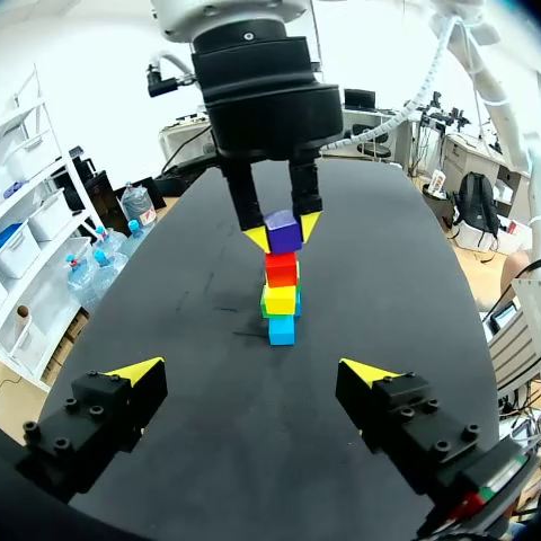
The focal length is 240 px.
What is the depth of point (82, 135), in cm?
152.6
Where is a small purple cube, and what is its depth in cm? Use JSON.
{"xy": [282, 225], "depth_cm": 21.1}
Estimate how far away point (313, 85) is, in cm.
8.1
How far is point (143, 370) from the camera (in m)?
0.089
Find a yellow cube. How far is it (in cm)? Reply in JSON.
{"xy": [280, 299], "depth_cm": 24.1}
